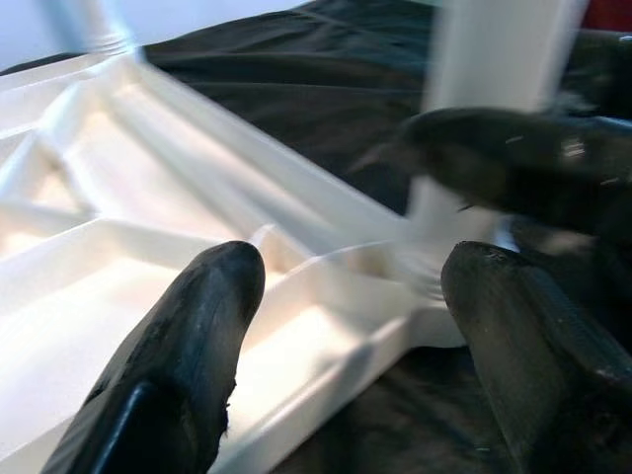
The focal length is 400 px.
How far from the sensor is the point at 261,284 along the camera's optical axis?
10.2cm

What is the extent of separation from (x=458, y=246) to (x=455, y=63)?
0.185 ft

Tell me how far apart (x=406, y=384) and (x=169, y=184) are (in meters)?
0.19

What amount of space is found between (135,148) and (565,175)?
28.8 centimetres

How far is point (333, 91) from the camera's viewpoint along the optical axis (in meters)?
0.36

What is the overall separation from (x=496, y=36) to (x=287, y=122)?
22.5 cm

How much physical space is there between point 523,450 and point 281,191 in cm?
19.1

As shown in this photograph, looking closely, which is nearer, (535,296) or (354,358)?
(535,296)

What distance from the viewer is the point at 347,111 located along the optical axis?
0.32 meters

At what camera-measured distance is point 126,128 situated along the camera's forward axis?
1.050 ft

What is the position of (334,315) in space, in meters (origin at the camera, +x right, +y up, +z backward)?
(0.005, -0.033, -0.169)

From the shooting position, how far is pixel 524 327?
68mm

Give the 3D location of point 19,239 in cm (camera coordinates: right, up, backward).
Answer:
(-16.4, -0.1, -21.3)

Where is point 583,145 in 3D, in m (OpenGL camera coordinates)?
(0.057, 0.020, -0.087)

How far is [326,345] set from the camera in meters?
0.16

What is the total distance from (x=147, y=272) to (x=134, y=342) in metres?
0.14

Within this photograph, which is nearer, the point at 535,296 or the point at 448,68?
the point at 535,296

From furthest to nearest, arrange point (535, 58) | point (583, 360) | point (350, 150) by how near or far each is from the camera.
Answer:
point (350, 150) > point (535, 58) > point (583, 360)

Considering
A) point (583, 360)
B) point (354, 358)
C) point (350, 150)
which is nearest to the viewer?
point (583, 360)

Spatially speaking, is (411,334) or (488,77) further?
(411,334)

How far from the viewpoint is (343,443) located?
0.13m

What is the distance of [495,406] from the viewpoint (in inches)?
3.04

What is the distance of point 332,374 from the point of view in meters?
0.14
